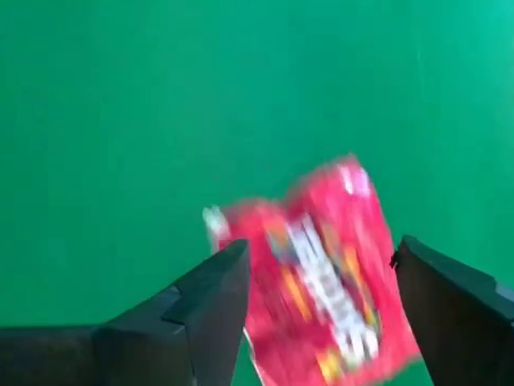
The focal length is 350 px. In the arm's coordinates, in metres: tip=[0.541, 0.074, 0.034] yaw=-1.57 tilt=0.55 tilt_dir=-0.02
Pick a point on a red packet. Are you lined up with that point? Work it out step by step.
Red packet: at (314, 272)
Going straight down, the gripper lands at: (319, 253)
Gap right in the image ~ -0.003 m
Gap up in the image ~ -0.008 m
Image right, in the arm's axes = (cos(yaw), sin(yaw)) = (cos(-1.57), sin(-1.57)) = (0.001, -1.000)
Image up, in the arm's axes = (-sin(yaw), cos(yaw)) = (1.000, 0.001)
Move = gap right * image right + gap up * image up = -0.003 * (0.001, -1.000) + (-0.008) * (1.000, 0.001) = (-0.008, 0.003) m
Goal = tip + move = (0.541, 0.074) + (-0.008, 0.003) = (0.533, 0.077) m
Length of the move = sqrt((-0.008)**2 + 0.003**2) = 0.009 m
Lined up (within 0.02 m)? 0.009 < 0.02, so yes
